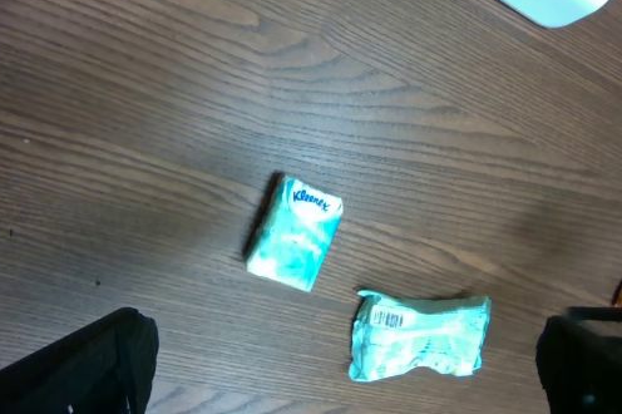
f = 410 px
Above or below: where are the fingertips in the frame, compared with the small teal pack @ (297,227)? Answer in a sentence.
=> In the frame, the fingertips are below the small teal pack @ (297,227).
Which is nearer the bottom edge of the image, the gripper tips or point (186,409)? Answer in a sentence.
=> Point (186,409) is nearer the bottom of the image than the gripper tips.
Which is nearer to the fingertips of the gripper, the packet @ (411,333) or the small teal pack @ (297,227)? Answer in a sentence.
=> The jaws are nearer to one of the packet @ (411,333) and the small teal pack @ (297,227), namely the small teal pack.
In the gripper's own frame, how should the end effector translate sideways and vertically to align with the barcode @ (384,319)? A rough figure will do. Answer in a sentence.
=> The sideways and vertical offset from the gripper's axis to the barcode @ (384,319) is 3 centimetres right and 17 centimetres down.
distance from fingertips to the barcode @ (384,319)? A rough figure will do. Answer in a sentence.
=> The distance separating the barcode @ (384,319) from the fingertips is 25 centimetres.
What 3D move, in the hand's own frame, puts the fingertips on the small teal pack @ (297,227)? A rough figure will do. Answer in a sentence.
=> The hand-frame displacement from the fingertips to the small teal pack @ (297,227) is 3 centimetres left, 8 centimetres down and 18 centimetres forward.
